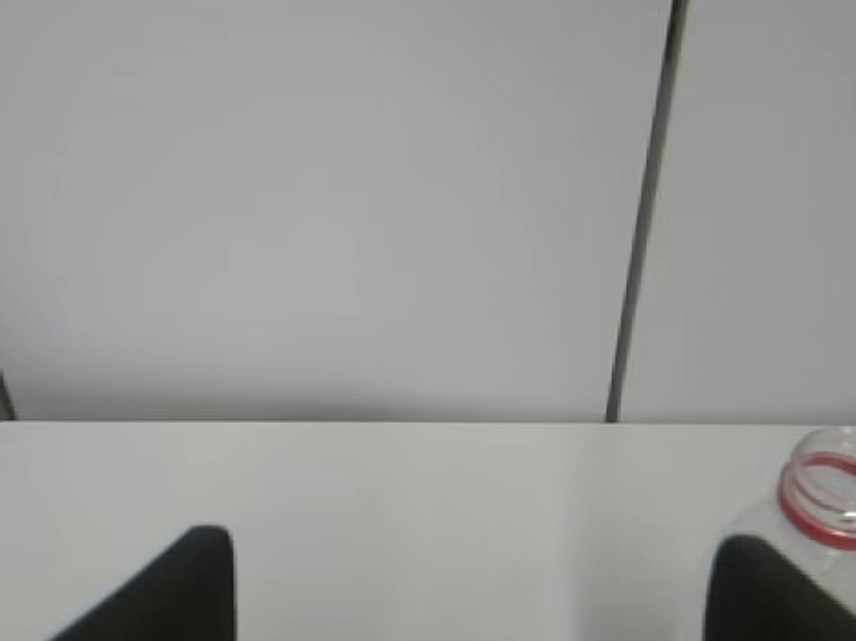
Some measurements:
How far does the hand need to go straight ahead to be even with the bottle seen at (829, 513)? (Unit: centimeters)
approx. 10.4 centimeters
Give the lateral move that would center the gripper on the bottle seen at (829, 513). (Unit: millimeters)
91 millimeters right
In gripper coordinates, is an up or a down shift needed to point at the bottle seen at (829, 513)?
down
